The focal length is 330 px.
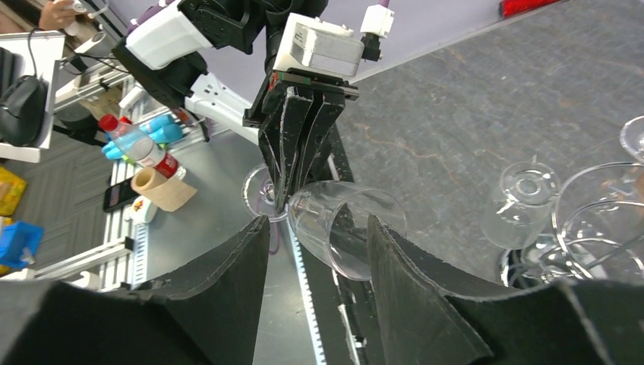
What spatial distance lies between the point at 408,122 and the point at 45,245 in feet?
7.675

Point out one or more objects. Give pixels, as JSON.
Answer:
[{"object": "bowl", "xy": [345, 232]}]

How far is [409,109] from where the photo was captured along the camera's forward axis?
732 mm

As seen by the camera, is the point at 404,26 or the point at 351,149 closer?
the point at 351,149

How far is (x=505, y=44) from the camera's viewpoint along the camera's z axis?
29.30 inches

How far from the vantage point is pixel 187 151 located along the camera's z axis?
864mm

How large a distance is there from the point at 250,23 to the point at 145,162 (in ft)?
1.701

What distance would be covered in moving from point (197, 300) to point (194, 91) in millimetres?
521

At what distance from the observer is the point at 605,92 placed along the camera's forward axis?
2.044 ft

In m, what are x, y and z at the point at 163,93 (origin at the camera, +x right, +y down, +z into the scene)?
(-0.245, -0.141, 0.510)

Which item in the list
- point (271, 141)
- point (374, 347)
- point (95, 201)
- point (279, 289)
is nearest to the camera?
point (271, 141)

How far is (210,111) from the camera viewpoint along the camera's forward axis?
0.534m

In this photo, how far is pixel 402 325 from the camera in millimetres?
84

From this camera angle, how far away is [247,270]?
0.100 m

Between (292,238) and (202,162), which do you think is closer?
(292,238)

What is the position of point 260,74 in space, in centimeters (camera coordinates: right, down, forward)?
(-15.1, -27.4, 81.9)

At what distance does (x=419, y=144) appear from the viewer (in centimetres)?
68.3

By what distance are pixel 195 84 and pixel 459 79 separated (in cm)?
56.0
